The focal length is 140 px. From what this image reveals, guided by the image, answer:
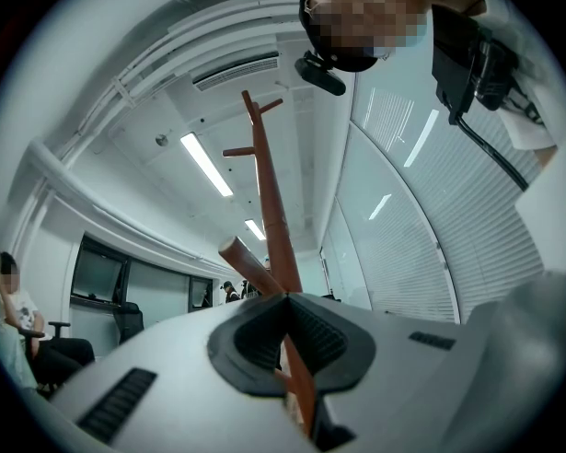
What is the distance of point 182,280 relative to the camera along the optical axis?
9.352ft

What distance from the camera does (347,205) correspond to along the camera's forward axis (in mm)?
1592

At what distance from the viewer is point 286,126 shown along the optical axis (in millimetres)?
1924

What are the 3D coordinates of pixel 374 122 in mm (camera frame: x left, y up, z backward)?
(-652, 741, -752)

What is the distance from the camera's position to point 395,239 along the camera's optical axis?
85.9cm

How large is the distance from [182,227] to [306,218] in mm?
3305

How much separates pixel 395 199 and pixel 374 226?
1.221 feet

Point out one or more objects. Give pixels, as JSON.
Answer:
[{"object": "pole", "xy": [271, 214]}]

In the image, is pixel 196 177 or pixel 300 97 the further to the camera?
pixel 196 177

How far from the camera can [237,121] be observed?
171.0 cm

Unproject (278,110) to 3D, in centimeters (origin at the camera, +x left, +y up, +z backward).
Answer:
(6.7, 168.6, -168.3)

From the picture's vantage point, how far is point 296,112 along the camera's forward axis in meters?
1.751

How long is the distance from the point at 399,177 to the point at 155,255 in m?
3.455

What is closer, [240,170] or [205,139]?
[205,139]

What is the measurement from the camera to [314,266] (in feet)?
13.718

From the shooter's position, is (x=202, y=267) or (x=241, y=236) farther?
(x=241, y=236)

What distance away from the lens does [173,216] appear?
2.432m

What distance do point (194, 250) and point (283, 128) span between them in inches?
115.27
